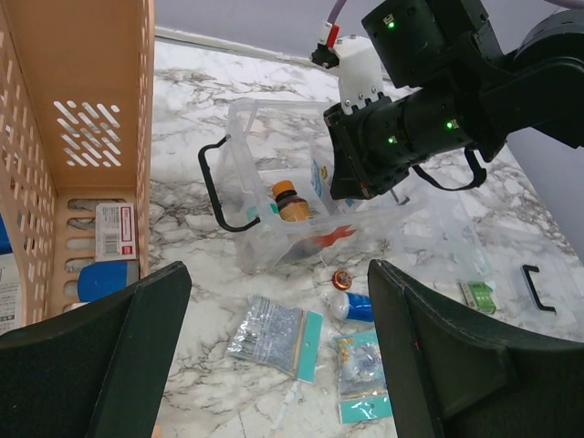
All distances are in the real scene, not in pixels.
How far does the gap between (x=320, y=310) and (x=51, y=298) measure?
0.918 feet

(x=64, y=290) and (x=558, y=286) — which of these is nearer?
(x=64, y=290)

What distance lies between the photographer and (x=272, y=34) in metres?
0.654

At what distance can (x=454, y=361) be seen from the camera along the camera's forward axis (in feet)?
0.236

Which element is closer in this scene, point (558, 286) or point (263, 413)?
point (263, 413)

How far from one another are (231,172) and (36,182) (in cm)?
21.5

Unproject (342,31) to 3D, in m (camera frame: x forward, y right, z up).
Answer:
(0.684, 0.091, 0.370)

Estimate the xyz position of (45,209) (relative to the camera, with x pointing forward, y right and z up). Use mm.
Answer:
(316, -223, 13)

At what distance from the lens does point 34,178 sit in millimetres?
282

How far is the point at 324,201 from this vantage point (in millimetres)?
490

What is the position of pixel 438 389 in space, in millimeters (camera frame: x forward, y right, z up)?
(80, 32, -37)

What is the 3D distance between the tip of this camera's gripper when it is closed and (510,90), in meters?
0.187

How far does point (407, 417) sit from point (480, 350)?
51 mm

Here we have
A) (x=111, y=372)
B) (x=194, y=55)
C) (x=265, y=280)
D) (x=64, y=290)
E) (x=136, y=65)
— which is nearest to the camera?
(x=111, y=372)

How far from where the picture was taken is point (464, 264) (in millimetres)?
565

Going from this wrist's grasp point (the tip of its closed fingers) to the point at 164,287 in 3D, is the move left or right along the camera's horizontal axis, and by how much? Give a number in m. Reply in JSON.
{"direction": "left", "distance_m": 0.037}

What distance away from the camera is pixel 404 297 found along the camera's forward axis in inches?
4.07

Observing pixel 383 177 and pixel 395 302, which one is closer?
pixel 395 302

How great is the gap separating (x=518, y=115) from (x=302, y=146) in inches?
14.51

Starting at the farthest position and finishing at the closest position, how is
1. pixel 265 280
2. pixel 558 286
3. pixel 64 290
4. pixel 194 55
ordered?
pixel 558 286 > pixel 194 55 > pixel 265 280 > pixel 64 290

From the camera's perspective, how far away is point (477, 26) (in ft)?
0.788

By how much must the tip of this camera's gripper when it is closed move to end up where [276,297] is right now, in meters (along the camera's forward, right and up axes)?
(0.272, -0.015, -0.069)

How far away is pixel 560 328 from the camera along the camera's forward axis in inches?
22.66

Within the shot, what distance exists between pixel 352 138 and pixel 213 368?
26.5 cm

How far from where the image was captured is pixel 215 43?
621 mm

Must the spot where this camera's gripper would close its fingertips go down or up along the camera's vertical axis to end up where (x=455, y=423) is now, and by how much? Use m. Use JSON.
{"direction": "down", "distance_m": 0.023}

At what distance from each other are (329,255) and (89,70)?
13.08 inches
